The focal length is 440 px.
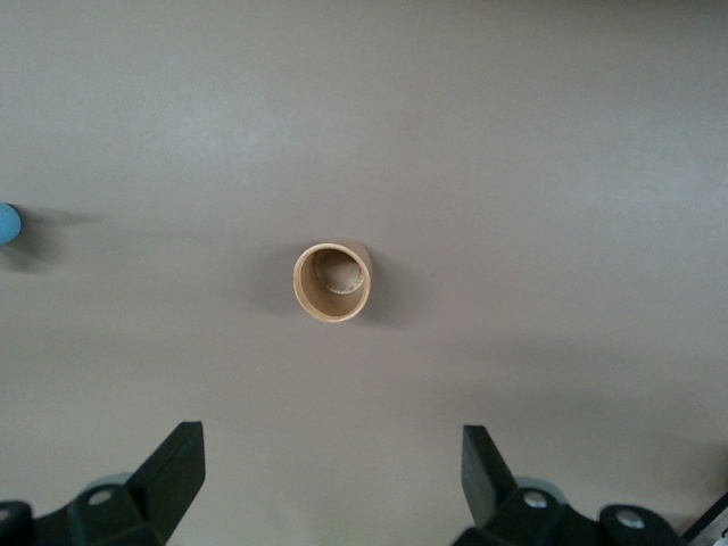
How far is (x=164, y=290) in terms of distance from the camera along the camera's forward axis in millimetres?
593

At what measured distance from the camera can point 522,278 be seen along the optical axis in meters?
0.57

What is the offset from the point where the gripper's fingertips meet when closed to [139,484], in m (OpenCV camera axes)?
(-0.048, -0.005, -0.050)

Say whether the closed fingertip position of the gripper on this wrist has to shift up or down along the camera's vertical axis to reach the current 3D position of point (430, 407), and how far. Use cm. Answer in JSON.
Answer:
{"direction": "down", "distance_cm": 12.3}

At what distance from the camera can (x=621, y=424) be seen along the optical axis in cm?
59.6

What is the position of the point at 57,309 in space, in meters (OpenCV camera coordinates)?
(-0.428, 0.049, 0.603)

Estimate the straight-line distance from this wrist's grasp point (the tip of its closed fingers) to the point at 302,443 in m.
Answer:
0.49

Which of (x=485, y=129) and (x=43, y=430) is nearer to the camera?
(x=485, y=129)

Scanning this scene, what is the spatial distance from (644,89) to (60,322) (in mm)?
822

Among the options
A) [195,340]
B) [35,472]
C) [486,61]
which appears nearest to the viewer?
[486,61]

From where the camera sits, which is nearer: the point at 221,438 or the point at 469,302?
the point at 469,302

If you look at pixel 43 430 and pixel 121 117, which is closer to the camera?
pixel 121 117

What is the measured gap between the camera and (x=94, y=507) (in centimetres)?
10.1

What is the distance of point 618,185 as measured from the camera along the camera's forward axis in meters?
0.55

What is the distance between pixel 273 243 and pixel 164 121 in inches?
8.22

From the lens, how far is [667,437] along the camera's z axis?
597 millimetres

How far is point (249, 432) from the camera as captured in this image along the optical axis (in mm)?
619

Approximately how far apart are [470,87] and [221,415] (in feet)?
1.80

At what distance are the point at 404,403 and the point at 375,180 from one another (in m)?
0.30

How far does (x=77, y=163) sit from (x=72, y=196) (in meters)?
0.04

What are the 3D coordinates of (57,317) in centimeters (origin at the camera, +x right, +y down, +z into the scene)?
(-42.9, 6.0, 60.4)

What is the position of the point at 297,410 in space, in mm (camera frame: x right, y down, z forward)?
(-96, 188, 611)

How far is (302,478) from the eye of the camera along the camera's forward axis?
626mm

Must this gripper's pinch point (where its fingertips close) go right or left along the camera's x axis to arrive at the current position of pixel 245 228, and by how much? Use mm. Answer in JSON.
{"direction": "left", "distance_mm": 148}

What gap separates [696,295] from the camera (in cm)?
56.7

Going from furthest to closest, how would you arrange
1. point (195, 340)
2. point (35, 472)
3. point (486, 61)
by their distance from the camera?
point (35, 472), point (195, 340), point (486, 61)

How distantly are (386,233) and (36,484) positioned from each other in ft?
2.06
